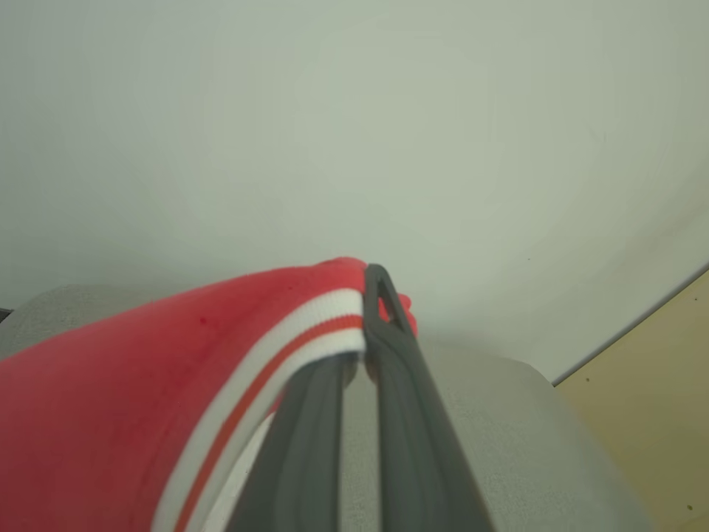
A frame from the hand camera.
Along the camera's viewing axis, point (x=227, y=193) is 580mm out.
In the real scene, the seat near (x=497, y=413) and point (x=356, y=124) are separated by 560mm, point to point.
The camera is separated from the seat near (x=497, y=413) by 660mm.
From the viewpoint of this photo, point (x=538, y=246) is 807mm away.
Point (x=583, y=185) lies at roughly 737mm from the camera.
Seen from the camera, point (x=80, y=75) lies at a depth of 444mm.
